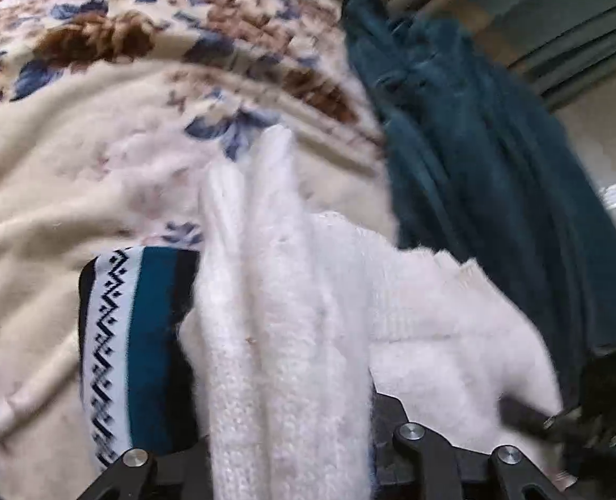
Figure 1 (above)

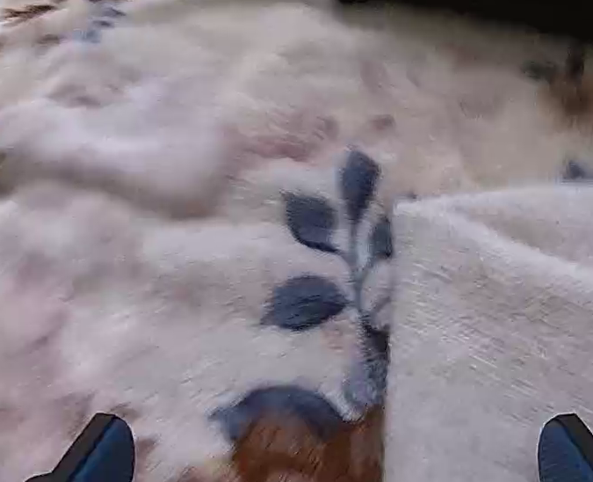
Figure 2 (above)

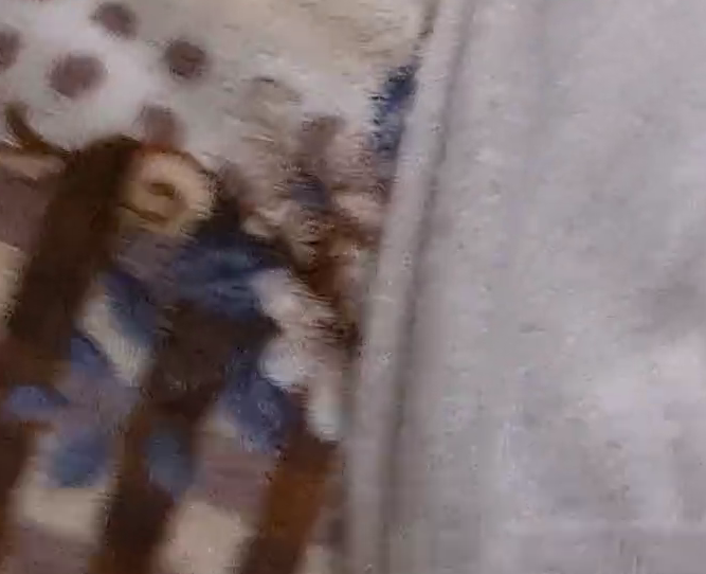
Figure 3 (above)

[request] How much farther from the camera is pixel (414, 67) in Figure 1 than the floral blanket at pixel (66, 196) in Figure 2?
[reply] 29.2 cm
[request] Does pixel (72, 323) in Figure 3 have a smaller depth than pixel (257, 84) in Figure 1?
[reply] yes
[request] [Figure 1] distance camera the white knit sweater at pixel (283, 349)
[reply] ~7.3 cm
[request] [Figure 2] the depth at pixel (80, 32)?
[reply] ~24.6 cm
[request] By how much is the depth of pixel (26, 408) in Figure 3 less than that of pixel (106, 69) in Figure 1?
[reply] 12.0 cm
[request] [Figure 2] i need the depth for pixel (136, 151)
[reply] ~20.4 cm
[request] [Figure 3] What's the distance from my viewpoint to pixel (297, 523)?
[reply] ~13.2 cm
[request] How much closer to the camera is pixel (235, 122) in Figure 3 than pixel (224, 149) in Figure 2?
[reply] 5.8 cm
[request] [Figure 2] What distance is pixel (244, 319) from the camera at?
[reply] ~16.4 cm
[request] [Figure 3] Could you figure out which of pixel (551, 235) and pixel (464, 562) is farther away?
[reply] pixel (551, 235)
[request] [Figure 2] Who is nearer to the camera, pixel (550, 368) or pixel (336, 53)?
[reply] pixel (550, 368)
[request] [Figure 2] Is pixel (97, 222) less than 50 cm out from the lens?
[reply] yes
